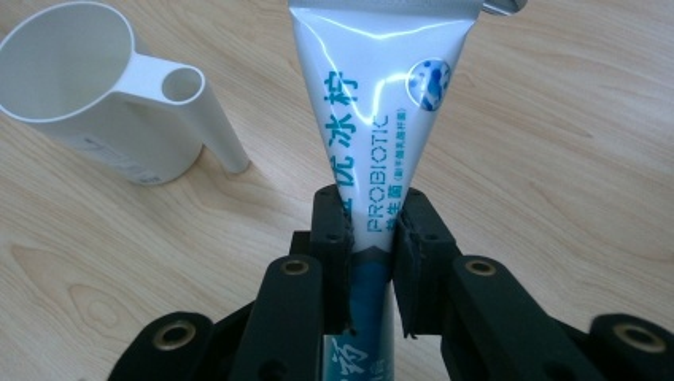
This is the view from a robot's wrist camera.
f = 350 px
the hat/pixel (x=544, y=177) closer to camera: hat not found
far object pixel (x=638, y=296) vs the toothpaste tube: pixel (x=638, y=296)
